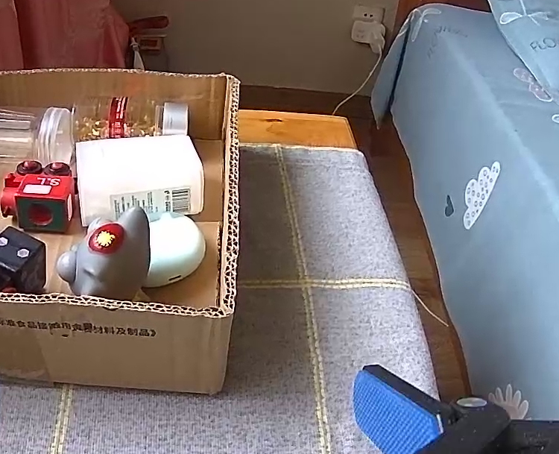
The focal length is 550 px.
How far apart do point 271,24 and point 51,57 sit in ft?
2.261

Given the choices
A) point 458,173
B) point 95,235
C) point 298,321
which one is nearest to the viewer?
point 95,235

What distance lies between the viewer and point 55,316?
9.30 inches

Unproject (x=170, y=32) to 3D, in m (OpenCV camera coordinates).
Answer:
(-0.261, -0.489, 1.314)

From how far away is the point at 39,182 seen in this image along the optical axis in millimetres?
337

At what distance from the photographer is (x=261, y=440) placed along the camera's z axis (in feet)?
0.920

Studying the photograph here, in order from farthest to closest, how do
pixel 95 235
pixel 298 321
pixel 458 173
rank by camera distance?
pixel 458 173, pixel 298 321, pixel 95 235

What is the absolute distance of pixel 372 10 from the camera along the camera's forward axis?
4.373 feet

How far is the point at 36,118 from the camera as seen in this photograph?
0.359 m

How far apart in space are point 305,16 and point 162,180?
1.130 m

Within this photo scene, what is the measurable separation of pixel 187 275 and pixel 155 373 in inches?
2.74

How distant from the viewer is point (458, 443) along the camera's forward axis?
0.259ft

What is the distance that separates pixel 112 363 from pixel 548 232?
60.6 centimetres

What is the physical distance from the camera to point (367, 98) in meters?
1.456

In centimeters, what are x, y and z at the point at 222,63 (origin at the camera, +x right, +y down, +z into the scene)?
(-14.0, -42.5, 140.2)

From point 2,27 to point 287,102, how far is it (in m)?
0.902

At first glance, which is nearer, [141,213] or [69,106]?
[141,213]

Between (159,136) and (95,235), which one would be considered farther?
(159,136)

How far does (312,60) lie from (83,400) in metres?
1.279

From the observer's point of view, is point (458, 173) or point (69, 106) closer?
point (69, 106)

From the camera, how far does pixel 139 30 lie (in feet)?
4.125

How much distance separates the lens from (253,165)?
17.68 inches

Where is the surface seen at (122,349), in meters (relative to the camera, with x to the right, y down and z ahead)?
(-0.075, 0.059, 0.256)
